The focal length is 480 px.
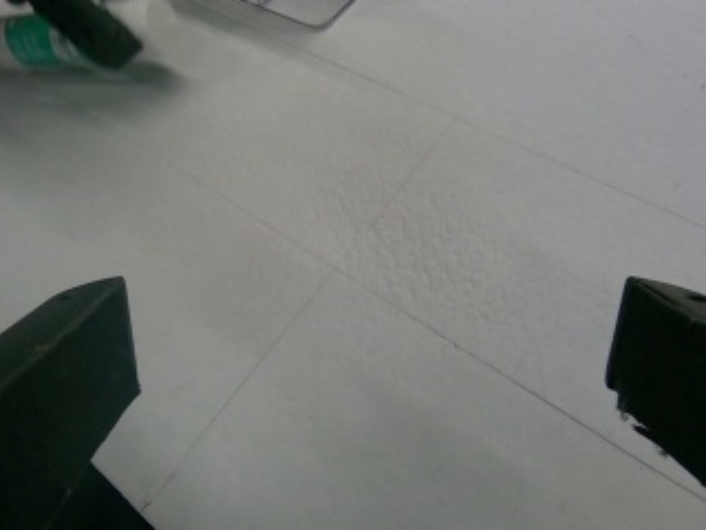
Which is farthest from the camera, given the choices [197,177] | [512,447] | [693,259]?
[197,177]

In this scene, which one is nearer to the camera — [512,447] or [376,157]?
[512,447]

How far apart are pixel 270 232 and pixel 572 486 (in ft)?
0.461

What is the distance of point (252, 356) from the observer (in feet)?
0.582

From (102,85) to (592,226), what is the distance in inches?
9.70

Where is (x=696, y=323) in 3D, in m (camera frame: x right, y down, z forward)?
(0.051, 0.009, 0.074)

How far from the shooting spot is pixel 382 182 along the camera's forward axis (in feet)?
0.682

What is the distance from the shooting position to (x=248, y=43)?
0.831 ft

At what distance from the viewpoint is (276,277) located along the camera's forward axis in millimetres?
191

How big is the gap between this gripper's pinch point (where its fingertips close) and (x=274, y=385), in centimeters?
7.6

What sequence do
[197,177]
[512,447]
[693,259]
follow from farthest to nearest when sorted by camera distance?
[197,177]
[693,259]
[512,447]

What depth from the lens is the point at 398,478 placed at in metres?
0.157

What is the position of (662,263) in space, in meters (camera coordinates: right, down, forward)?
(0.115, 0.000, 0.184)

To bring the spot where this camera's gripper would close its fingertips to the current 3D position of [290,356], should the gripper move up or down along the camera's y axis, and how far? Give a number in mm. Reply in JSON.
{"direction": "down", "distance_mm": 27}

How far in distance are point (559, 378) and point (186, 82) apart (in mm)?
219

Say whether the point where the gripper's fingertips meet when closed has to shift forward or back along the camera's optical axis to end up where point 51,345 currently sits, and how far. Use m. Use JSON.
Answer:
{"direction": "back", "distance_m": 0.049}

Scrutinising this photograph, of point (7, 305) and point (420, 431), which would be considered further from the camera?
point (7, 305)

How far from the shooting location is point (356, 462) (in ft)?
0.522

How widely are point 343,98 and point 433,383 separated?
0.140m

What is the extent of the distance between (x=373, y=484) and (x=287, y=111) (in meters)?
0.167

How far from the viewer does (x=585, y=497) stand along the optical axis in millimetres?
152

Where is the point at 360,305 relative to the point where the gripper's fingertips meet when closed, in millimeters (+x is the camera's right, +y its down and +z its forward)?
(0, 9, 71)

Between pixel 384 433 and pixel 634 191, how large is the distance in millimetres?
139

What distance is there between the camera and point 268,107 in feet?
0.760

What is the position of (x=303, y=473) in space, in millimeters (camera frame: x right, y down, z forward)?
(-17, 69, 158)

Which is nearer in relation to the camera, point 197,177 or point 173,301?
point 173,301

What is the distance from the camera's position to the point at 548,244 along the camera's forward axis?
0.626 ft
